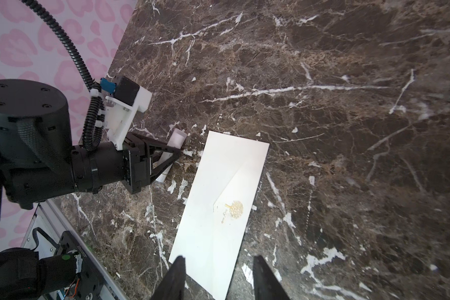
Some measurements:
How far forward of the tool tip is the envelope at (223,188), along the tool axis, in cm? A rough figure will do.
16
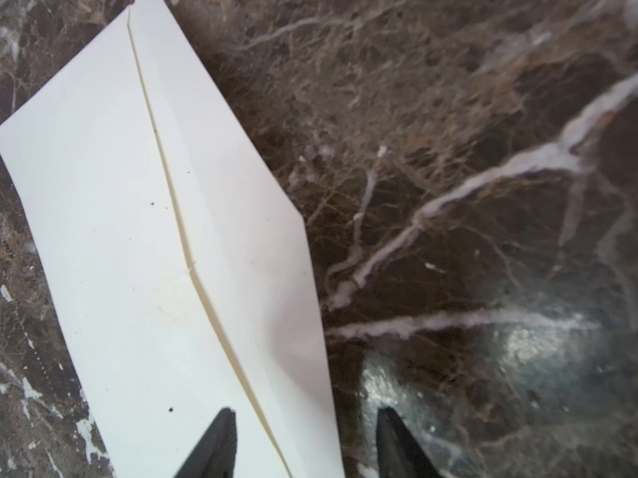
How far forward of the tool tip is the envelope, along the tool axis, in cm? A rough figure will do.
6
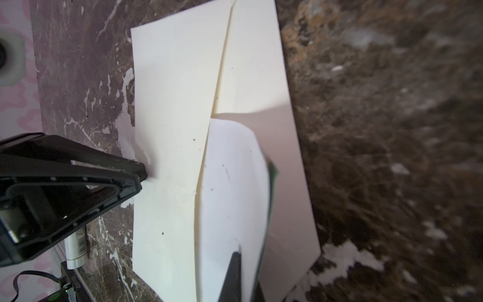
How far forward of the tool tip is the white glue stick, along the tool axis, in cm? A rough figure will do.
12
